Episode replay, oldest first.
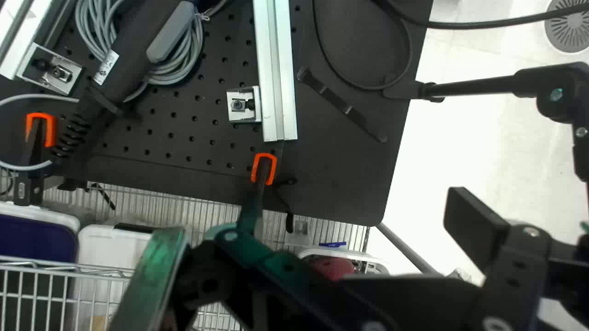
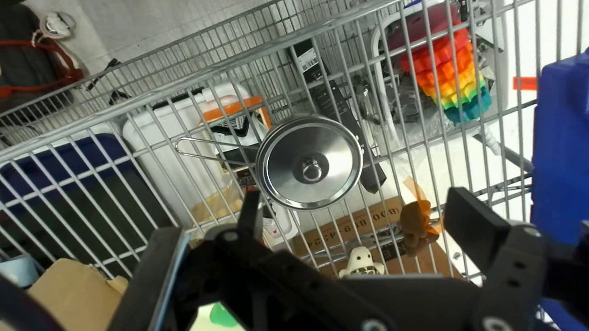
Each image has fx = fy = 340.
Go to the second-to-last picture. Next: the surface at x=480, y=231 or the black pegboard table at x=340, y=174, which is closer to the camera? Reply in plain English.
That would be the surface at x=480, y=231.

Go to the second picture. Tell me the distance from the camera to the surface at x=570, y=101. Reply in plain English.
Depth: 29.1 centimeters.

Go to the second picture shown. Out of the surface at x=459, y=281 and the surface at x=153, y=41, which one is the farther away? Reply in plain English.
Farther: the surface at x=153, y=41

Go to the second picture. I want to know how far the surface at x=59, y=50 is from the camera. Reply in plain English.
87.5 centimeters.

